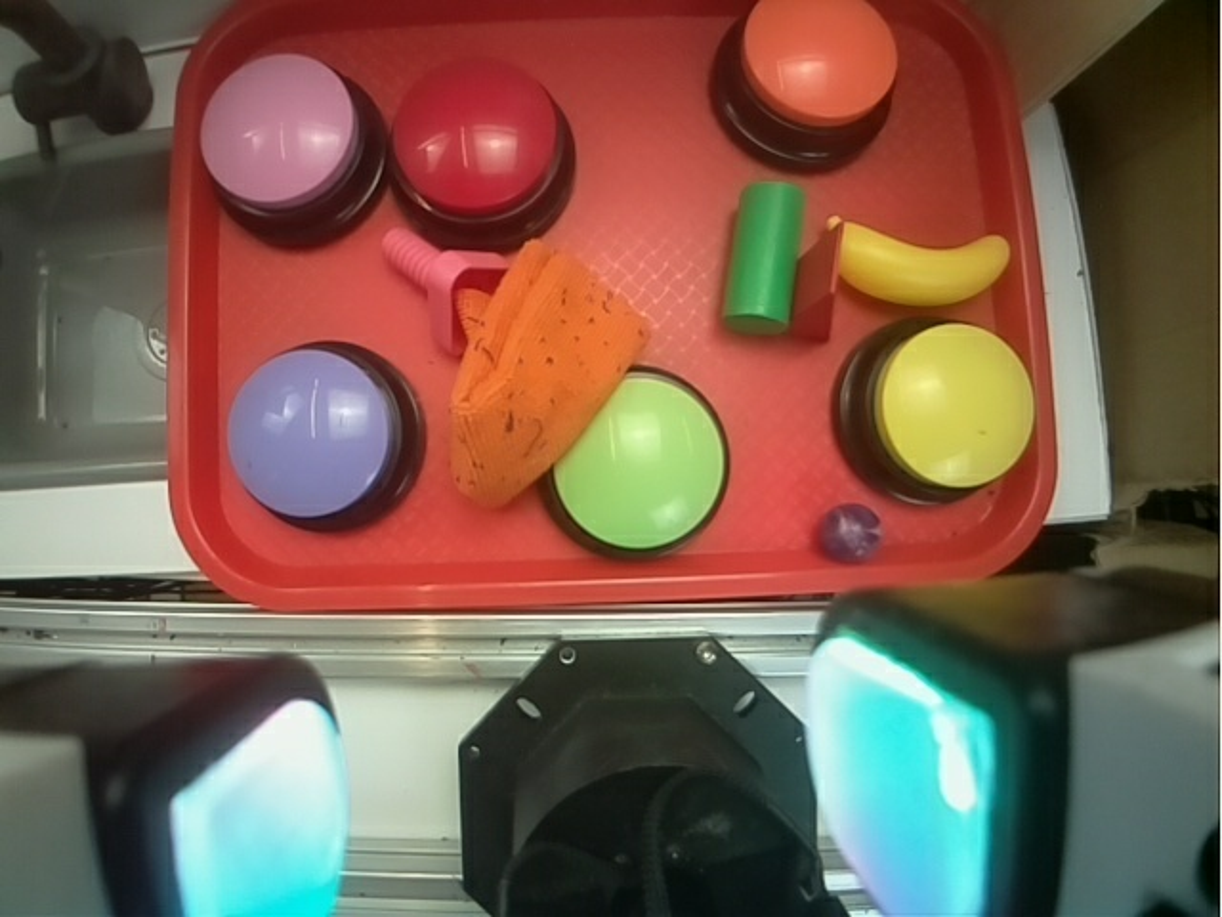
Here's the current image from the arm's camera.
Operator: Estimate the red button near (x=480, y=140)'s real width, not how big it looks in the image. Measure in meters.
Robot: 0.074 m
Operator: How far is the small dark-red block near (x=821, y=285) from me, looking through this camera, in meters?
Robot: 0.259 m
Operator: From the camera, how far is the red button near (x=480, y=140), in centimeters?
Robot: 26.2 cm
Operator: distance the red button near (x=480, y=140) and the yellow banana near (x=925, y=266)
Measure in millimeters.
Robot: 205 mm
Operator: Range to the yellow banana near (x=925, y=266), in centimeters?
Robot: 27.7 cm
